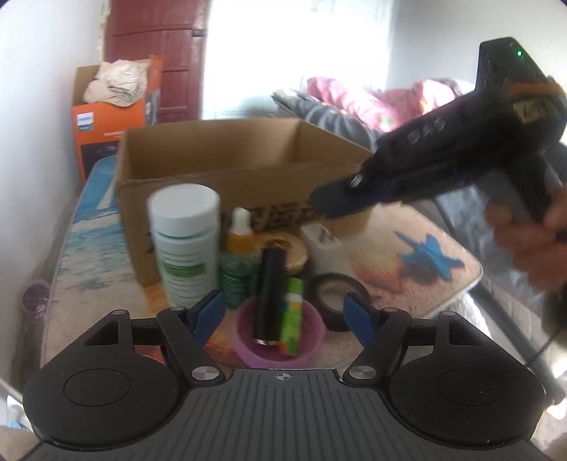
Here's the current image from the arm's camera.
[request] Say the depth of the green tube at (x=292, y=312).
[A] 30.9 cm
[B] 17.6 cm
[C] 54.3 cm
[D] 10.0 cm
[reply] [B]
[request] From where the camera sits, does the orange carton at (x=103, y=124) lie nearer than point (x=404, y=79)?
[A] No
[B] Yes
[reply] [B]
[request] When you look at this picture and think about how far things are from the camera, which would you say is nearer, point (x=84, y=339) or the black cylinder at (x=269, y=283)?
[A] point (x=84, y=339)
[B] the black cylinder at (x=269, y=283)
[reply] [A]
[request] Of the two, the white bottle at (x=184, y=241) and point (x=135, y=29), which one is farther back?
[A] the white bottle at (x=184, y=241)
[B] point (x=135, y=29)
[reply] [B]
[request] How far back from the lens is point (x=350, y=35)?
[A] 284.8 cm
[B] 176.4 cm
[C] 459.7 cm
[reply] [B]
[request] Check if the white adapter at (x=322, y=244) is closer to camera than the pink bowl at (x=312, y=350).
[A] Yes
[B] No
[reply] [B]
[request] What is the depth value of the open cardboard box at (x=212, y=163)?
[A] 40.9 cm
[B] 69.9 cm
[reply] [A]
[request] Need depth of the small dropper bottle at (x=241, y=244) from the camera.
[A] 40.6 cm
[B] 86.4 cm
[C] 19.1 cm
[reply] [C]
